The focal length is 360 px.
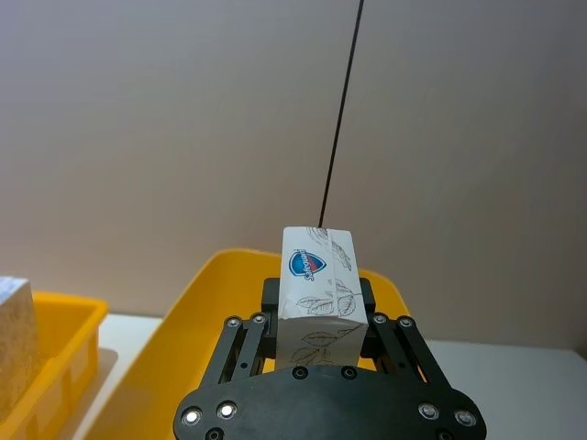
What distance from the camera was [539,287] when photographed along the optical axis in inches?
19.61

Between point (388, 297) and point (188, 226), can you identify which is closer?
point (388, 297)

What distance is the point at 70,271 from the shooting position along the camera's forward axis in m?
0.436

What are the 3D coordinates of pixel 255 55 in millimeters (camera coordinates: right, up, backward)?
(-41, 171, -374)

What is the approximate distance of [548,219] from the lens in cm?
46.3

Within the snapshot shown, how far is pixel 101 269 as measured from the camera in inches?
17.28

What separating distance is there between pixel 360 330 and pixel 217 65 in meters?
0.327

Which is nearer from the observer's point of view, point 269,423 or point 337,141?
point 269,423

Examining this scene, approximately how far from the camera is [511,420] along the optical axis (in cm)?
40.3

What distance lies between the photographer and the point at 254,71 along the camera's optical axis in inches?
14.92

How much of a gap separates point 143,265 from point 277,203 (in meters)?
0.182

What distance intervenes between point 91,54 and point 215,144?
0.488 feet

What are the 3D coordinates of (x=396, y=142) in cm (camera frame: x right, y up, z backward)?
(11.7, 8.9, -41.6)

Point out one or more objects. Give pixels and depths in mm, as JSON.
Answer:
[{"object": "carton", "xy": [318, 285], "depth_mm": 149}]

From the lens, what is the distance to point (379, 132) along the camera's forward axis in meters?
0.410

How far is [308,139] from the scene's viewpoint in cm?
40.7

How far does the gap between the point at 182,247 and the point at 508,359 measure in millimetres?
468
